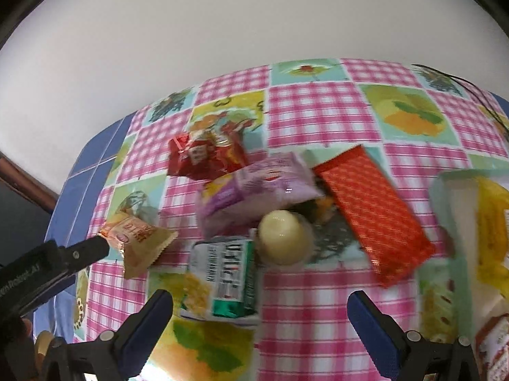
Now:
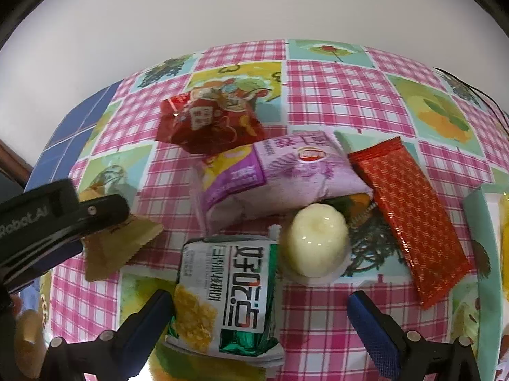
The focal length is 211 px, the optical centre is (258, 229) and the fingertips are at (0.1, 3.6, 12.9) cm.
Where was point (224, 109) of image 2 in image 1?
[215, 145]
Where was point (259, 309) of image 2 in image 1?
[239, 285]
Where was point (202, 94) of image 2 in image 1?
[197, 136]
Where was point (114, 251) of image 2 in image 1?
[143, 255]
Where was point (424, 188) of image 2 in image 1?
[381, 186]
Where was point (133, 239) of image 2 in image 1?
[156, 246]
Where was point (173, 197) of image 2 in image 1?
[185, 214]
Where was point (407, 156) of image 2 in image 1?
[366, 160]
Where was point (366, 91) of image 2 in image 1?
[337, 106]
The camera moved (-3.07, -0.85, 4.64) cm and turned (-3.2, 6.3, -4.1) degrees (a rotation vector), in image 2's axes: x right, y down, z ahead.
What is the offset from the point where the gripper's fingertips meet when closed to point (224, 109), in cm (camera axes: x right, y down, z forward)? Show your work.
Same point in image 1: (215, 145)
Lens distortion: noticeable, but triangulation still works here
With the camera's turn undone = (215, 145) rotated by (3.2, -6.3, 4.1) degrees = (196, 125)
Parallax in x = 196 − 224 = -28 px
Pixels from centre = 196 − 258 = -62 px
Depth = (focal length × move right − pixels from centre × move ahead) / parallax = (211 × (-3.07) − (-62) × 4.64) / (-28) = (-647.77 − (-287.68)) / (-28) = -360.09 / (-28) = 12.9 cm
Right of the camera ≈ -2.4 cm
Down from the camera ≈ -8.4 cm
From the fingertips = (right, down, depth) − fingertips = (-2.4, -8.4, 12.9) − (0.1, 3.6, 12.9) = (-2.5, -12.0, 0.0) cm
Would the fingertips close on that exact spot? no
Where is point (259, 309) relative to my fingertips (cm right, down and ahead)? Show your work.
Same point in image 1: (239, 285)
Lens distortion: small
With the camera's turn undone = (239, 285) rotated by (3.2, -6.3, 4.1) degrees = (212, 271)
Parallax in x = 212 − 259 = -47 px
Pixels from centre = 212 − 258 = -46 px
Depth = (focal length × move right − pixels from centre × move ahead) / parallax = (211 × (-3.07) − (-46) × 4.64) / (-47) = (-647.77 − (-213.44)) / (-47) = -434.33 / (-47) = 9.2 cm
Right of the camera ≈ 0.1 cm
Down from the camera ≈ 3.7 cm
From the fingertips = (right, down, depth) − fingertips = (0.1, 3.7, 9.2) − (0.1, 3.6, 12.9) = (0.0, 0.1, -3.7) cm
Would the fingertips close on that exact spot? maybe
